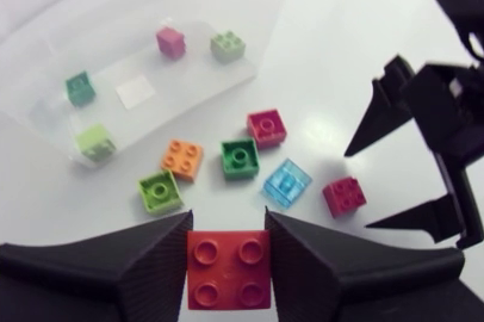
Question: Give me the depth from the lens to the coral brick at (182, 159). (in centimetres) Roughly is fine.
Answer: ~25 centimetres.

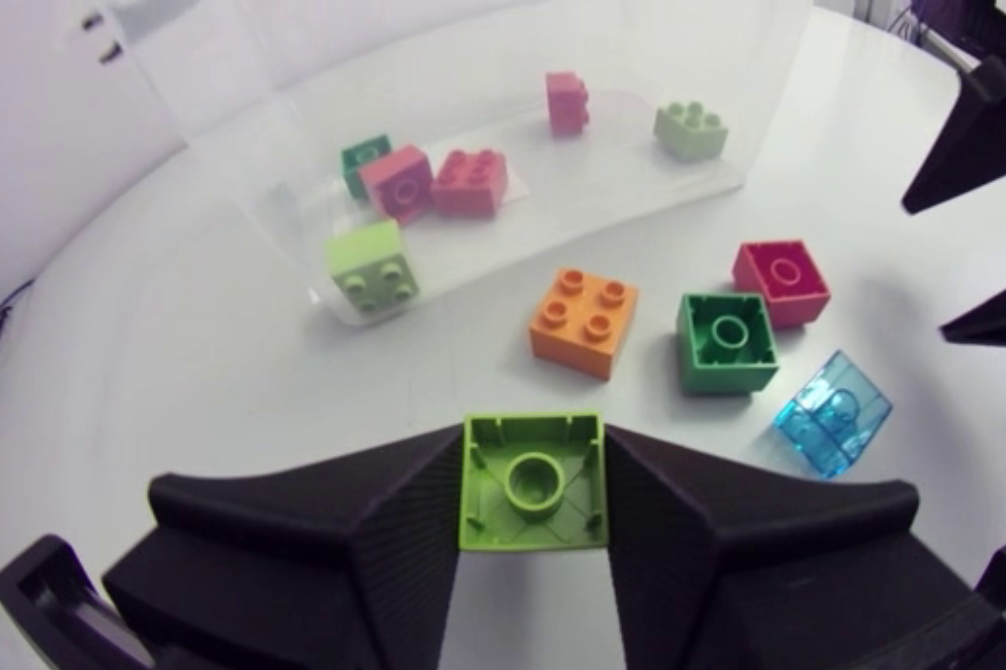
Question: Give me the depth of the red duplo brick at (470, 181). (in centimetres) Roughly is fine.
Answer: ~15 centimetres.

